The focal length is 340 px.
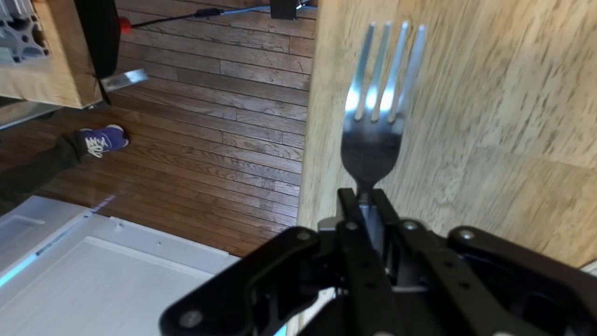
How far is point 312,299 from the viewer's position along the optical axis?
0.405 feet

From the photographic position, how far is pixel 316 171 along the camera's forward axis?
10.12 inches

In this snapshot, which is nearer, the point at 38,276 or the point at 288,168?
the point at 288,168

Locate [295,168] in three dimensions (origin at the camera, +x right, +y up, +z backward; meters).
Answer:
(-0.026, 0.007, -1.454)

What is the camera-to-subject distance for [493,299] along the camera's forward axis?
3.20 inches

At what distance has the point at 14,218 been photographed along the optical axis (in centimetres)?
194.6

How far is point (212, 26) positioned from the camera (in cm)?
122.2

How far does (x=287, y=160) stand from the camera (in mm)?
1440

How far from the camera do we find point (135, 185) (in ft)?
5.899

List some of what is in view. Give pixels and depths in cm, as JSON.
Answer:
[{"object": "fork", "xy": [371, 152], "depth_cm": 15.7}]

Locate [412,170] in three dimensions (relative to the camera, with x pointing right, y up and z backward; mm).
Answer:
(75, 0, -233)

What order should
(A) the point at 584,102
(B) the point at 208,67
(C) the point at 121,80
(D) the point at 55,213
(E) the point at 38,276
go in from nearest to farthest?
(A) the point at 584,102 → (C) the point at 121,80 → (B) the point at 208,67 → (E) the point at 38,276 → (D) the point at 55,213

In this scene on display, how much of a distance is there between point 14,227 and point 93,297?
2.333 feet

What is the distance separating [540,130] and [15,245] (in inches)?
91.90

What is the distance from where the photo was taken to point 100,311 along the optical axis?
1.590 meters

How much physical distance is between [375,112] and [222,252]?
1860 millimetres

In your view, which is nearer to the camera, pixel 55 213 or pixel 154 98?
pixel 154 98

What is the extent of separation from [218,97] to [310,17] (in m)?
0.490
